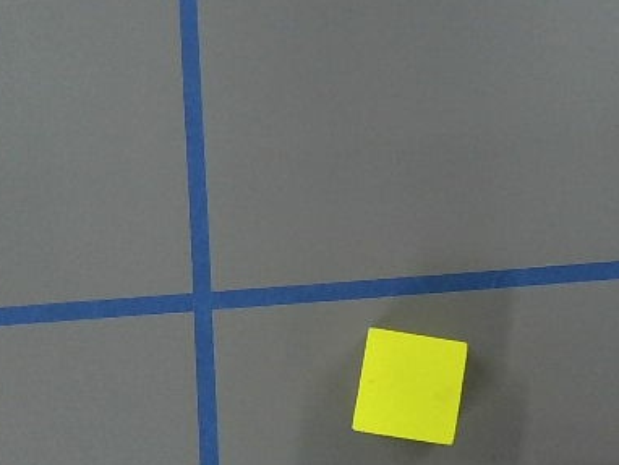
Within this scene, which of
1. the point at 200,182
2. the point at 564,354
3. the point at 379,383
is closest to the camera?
the point at 379,383

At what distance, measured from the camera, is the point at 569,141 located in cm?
41.1

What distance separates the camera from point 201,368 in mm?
414

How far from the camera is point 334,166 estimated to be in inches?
16.59

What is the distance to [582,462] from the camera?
0.389 meters

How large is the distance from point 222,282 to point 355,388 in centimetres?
9.2

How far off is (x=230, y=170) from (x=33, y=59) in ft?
0.424

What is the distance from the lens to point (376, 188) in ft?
1.371

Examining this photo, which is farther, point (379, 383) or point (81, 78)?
point (81, 78)

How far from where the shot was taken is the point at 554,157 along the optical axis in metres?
0.411

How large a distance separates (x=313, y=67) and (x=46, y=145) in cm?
15.5

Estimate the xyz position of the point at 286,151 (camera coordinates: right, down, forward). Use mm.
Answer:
(-13, -45, 425)

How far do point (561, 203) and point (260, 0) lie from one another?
20.6cm

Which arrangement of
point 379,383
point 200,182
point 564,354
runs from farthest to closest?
point 200,182, point 564,354, point 379,383

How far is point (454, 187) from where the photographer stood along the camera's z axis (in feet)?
1.358

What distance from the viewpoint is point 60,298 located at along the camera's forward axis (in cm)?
42.5

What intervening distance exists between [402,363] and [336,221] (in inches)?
3.83

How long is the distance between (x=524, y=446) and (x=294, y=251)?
163 mm

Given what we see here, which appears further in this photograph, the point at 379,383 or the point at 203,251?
the point at 203,251

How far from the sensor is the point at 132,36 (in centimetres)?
44.1

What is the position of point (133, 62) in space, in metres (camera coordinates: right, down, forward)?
(-0.098, -0.096, 0.439)

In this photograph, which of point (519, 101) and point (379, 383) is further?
point (519, 101)

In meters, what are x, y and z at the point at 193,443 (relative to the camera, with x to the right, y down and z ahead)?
(-0.061, 0.113, 0.409)
